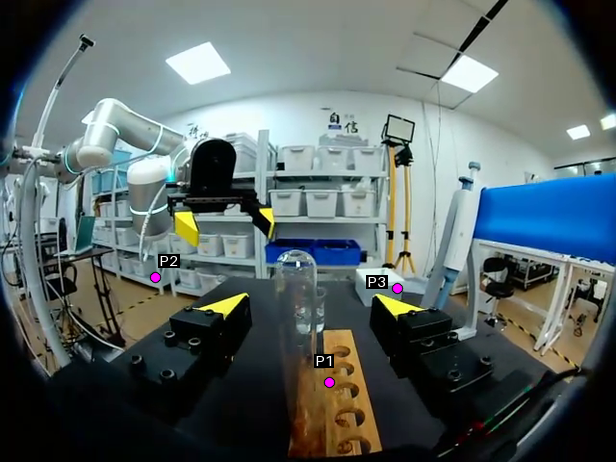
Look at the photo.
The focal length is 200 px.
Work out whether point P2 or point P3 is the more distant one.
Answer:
point P2
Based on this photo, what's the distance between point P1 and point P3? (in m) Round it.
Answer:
0.4
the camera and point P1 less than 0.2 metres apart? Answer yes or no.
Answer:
Yes
